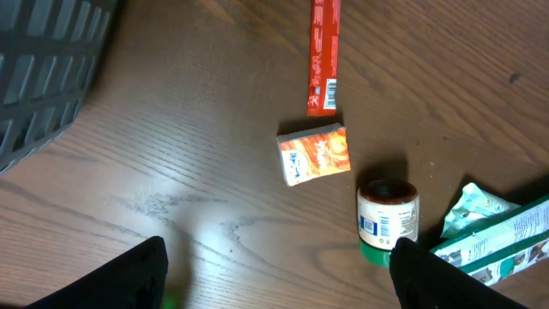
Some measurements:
Question: Would you say the small orange box is wider than 1.4 inches? Yes or no?
Answer: yes

Question: How far off is the small orange box from whoever took this picture, in inches?
Answer: about 11.5 inches

